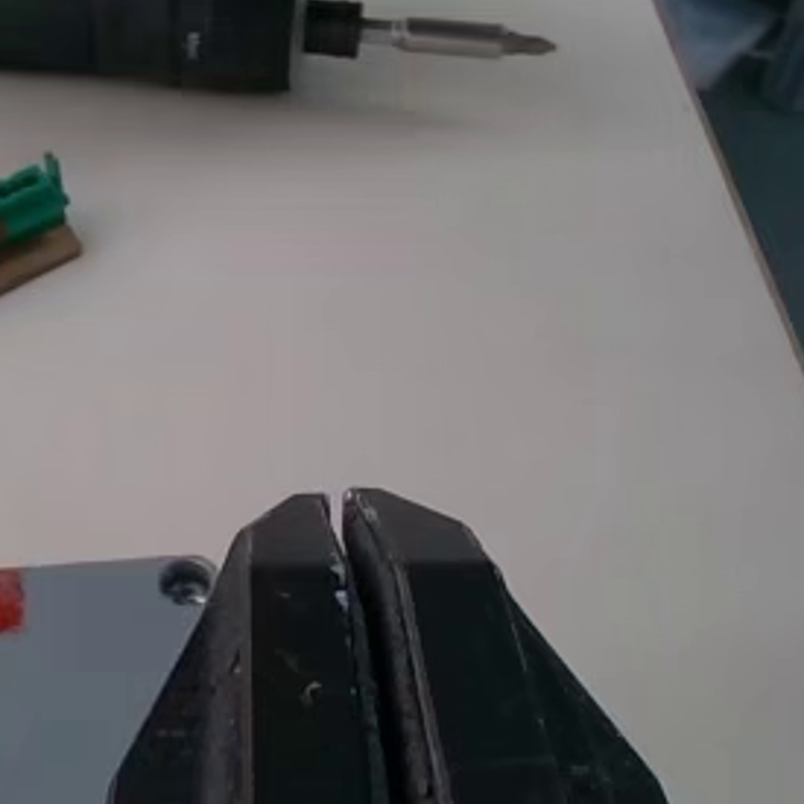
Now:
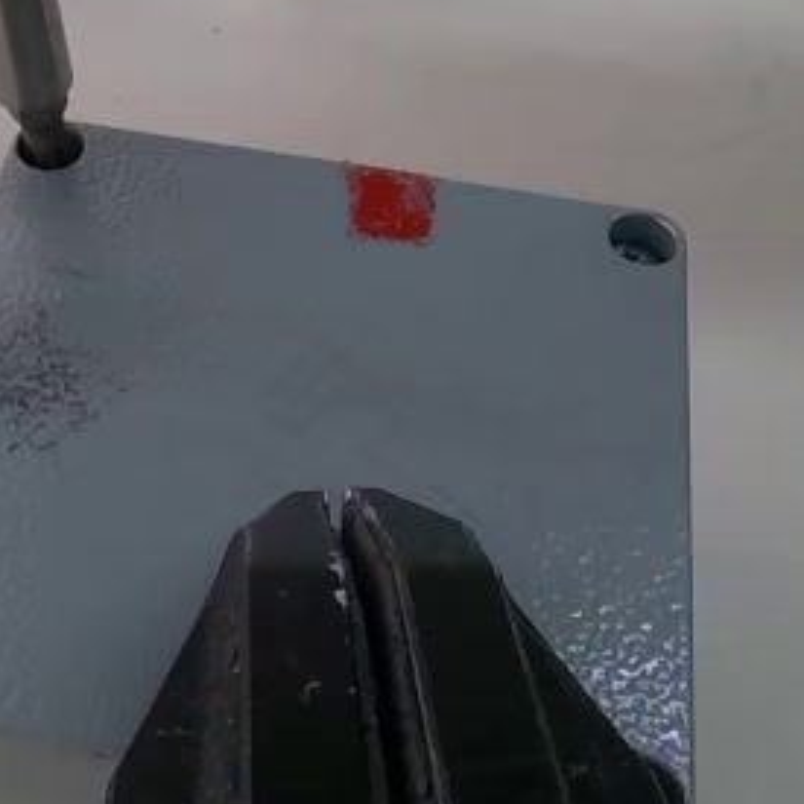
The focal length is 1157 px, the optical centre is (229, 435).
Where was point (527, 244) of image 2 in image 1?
[97, 608]
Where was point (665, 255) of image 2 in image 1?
[207, 585]
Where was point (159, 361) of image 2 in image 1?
out of view
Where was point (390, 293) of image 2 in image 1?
out of view
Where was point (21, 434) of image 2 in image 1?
out of view
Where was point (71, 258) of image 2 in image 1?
out of view
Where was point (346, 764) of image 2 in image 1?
on the gripper
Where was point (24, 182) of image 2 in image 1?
out of view
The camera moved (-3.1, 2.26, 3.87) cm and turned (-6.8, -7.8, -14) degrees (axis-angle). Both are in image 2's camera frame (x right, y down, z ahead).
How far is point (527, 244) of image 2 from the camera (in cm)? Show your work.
Match in image 1: (97, 608)
Lens distortion: small
Corrected for the turn = (97, 608) rotated by (6.8, 7.8, 14) degrees = (234, 452)
Parallax in x = 234 − 527 = -293 px
Pixels from centre = 234 − 229 = 5 px
Depth = (focal length × move right − pixels from centre × move ahead) / parallax = (1157 × (-3.1) − 5 × 3.87) / (-293) = (-3586.7 − 19.35) / (-293) = -3606.05 / (-293) = 12.3 cm
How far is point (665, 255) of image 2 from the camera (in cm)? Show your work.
Match in image 1: (207, 585)
Lens distortion: small
Corrected for the turn = (207, 585) rotated by (6.8, 7.8, 14) degrees = (344, 458)
Parallax in x = 344 − 665 = -321 px
Pixels from centre = 344 − 229 = 115 px
Depth = (focal length × move right − pixels from centre × move ahead) / parallax = (1157 × (-3.1) − 115 × 3.87) / (-321) = (-3586.7 − 445.05) / (-321) = -4031.75 / (-321) = 12.6 cm
